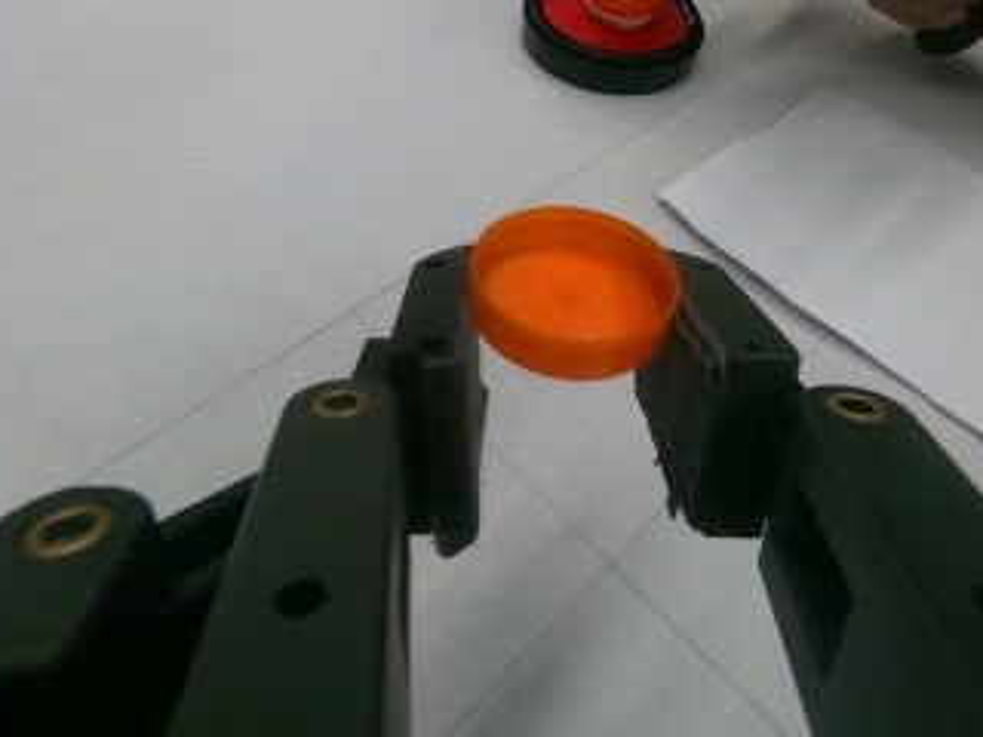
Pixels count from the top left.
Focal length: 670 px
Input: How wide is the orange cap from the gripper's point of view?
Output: 0.032 m.
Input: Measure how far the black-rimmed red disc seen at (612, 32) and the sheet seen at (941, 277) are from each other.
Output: 0.141 m.
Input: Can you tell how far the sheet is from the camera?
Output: 0.206 m.
